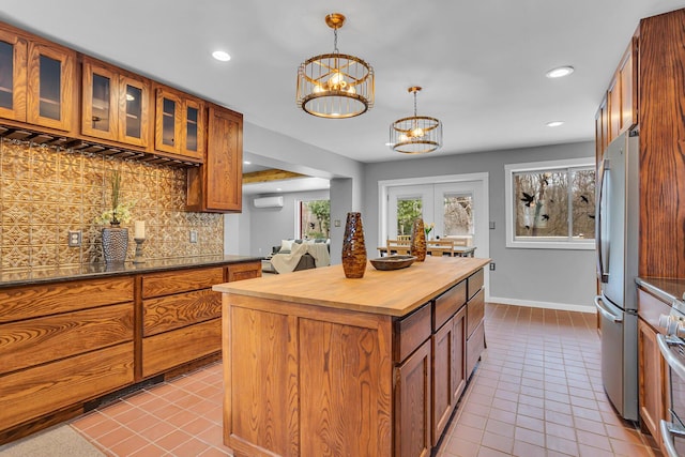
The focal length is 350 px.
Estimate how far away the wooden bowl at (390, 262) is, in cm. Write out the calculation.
Endpoints: (372, 265), (416, 259)
True span ≈ 29.3 cm
Apparent span = √((416 − 372)² + (265 − 259)²) = 44 px
Depth = focal length × true span / apparent span = 350 × 29.3 / 44 = 233.1 cm
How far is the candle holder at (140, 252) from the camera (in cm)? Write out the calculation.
Endpoints: (139, 238), (139, 263)
True span ≈ 21.4 cm
Apparent span = 263 − 238 = 25 px
Depth = focal length × true span / apparent span = 350 × 21.4 / 25 = 299.6 cm
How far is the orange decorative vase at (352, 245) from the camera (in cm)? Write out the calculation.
Endpoints: (354, 212), (354, 279)
True span ≈ 36.8 cm
Apparent span = 279 − 212 = 67 px
Depth = focal length × true span / apparent span = 350 × 36.8 / 67 = 192.2 cm
